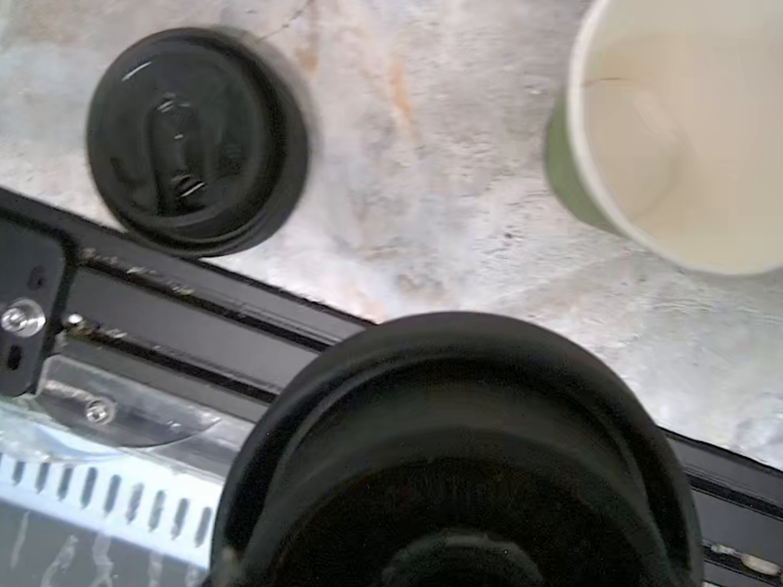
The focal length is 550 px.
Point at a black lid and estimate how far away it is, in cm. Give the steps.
Pixel: (197, 145)
Edges: (127, 225), (266, 63)
Size in the image = sqrt((266 - 127)**2 + (225 - 63)**2) = 213 px
Real size ~ 8.3 cm
Depth = focal length * real size / size in the image = 550 * 8.3 / 213 = 21.4 cm
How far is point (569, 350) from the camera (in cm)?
9.4
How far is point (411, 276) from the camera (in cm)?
25.8
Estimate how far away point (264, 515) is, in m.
0.082
